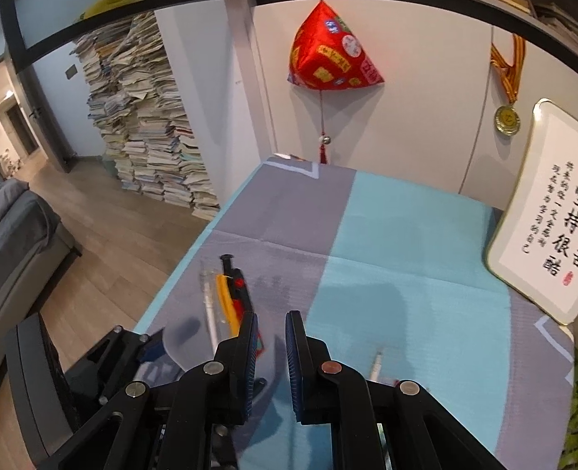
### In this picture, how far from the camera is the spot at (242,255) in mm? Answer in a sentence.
I'd estimate 318 mm.

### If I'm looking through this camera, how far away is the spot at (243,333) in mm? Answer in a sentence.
I'd estimate 100 mm.

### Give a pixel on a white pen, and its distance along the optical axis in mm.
(376,366), 210 mm

